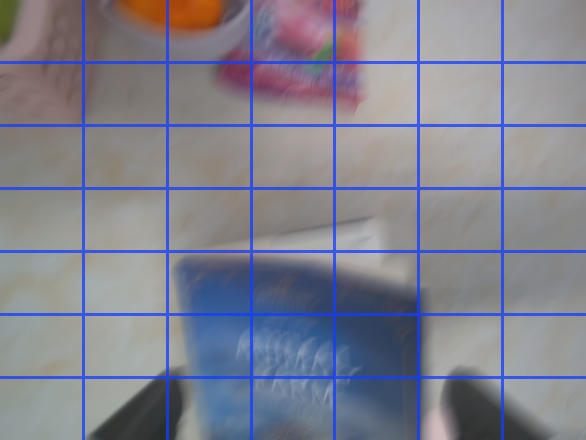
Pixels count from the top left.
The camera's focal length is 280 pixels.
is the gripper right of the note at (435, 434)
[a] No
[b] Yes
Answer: [a]
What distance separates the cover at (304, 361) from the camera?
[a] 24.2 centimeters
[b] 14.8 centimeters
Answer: [b]
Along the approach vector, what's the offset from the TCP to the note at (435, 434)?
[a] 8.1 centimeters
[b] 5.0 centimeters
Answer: [a]
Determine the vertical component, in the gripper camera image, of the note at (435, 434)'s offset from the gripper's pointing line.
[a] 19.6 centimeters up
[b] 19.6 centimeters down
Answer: [b]
